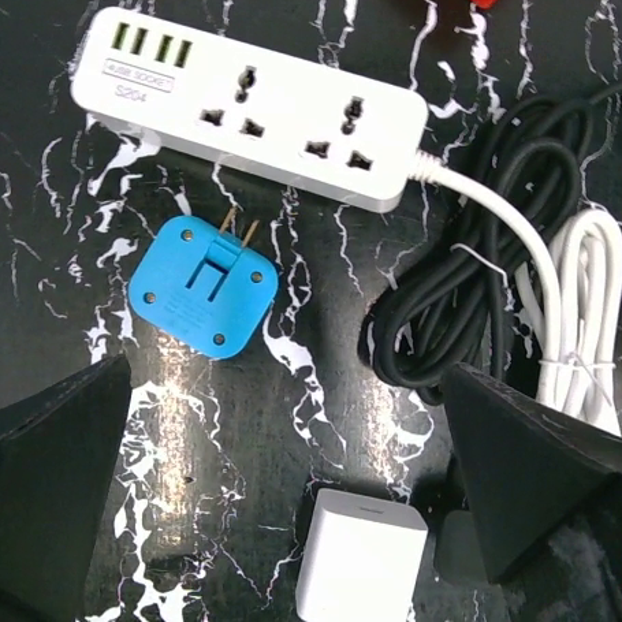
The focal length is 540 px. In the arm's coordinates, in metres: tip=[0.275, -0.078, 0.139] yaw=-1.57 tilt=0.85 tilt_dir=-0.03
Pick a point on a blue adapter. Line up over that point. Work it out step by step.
Blue adapter: at (205, 287)
Going straight down, the gripper lands at: (282, 330)
Gap right in the picture ≈ -0.038 m
Gap up in the picture ≈ 0.021 m
Picture right, in the arm's axes = (cos(yaw), sin(yaw)) = (cos(-1.57), sin(-1.57)) = (0.001, -1.000)
Picture up, in the arm's axes = (-sin(yaw), cos(yaw)) = (1.000, 0.001)
Move = gap right · picture right + gap up · picture up = -0.038 · (0.001, -1.000) + 0.021 · (1.000, 0.001) = (0.021, 0.038) m
Target = tip + move = (0.275, -0.078) + (0.021, 0.038) = (0.296, -0.040) m
Distance to move = √(0.021² + 0.038²) = 0.043 m
Lined up already (within 0.02 m)? 0.043 ≥ 0.02, so no
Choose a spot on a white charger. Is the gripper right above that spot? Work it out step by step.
White charger: at (364, 550)
Going straight down, the gripper lands at: (282, 330)
Gap right in the picture ≈ 0.041 m
Gap up in the picture ≈ -0.103 m
Picture right, in the arm's axes = (cos(yaw), sin(yaw)) = (cos(-1.57), sin(-1.57)) = (0.001, -1.000)
Picture up, in the arm's axes = (-sin(yaw), cos(yaw)) = (1.000, 0.001)
Move = gap right · picture right + gap up · picture up = 0.041 · (0.001, -1.000) + (-0.103) · (1.000, 0.001) = (-0.103, -0.041) m
Target = tip + move = (0.275, -0.078) + (-0.103, -0.041) = (0.172, -0.119) m
Distance to move = √((-0.103)² + (-0.041)²) = 0.111 m
Lined up (within 0.02 m)? 0.111 ≥ 0.02, so no
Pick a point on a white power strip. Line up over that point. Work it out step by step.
White power strip: at (332, 133)
Going straight down, the gripper lands at: (282, 330)
Gap right in the picture ≈ 0.019 m
Gap up in the picture ≈ 0.088 m
Picture right, in the arm's axes = (cos(yaw), sin(yaw)) = (cos(-1.57), sin(-1.57)) = (0.001, -1.000)
Picture up, in the arm's axes = (-sin(yaw), cos(yaw)) = (1.000, 0.001)
Move = gap right · picture right + gap up · picture up = 0.019 · (0.001, -1.000) + 0.088 · (1.000, 0.001) = (0.088, -0.019) m
Target = tip + move = (0.275, -0.078) + (0.088, -0.019) = (0.363, -0.097) m
Distance to move = √(0.088² + (-0.019)²) = 0.090 m
Lined up already (within 0.02 m)? 0.090 ≥ 0.02, so no
